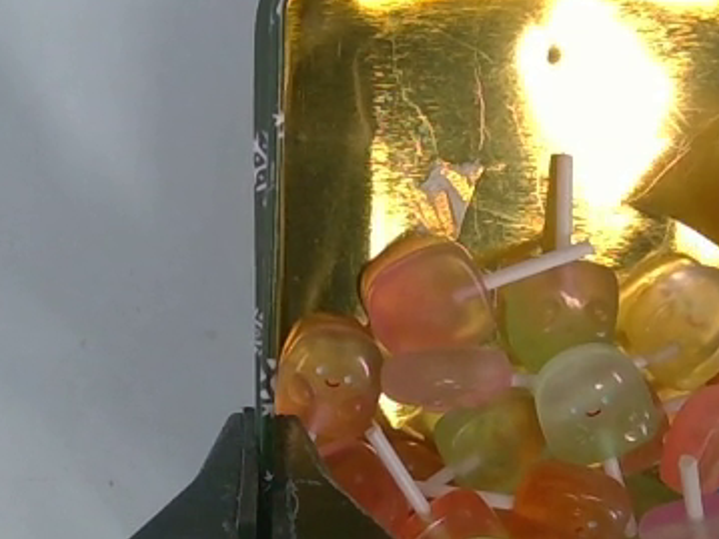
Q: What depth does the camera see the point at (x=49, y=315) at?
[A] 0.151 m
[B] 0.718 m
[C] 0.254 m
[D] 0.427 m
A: A
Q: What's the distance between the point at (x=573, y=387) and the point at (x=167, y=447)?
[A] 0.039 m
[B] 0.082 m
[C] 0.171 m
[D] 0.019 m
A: B
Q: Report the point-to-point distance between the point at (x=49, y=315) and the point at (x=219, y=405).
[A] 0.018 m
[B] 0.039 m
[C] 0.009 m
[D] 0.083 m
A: B
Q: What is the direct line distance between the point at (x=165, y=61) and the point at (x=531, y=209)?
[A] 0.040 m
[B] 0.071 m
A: B
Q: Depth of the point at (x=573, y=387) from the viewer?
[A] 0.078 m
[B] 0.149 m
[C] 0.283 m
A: B
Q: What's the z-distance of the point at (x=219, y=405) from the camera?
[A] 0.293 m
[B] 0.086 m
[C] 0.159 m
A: C
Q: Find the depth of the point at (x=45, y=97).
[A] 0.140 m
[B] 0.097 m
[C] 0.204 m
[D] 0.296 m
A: A
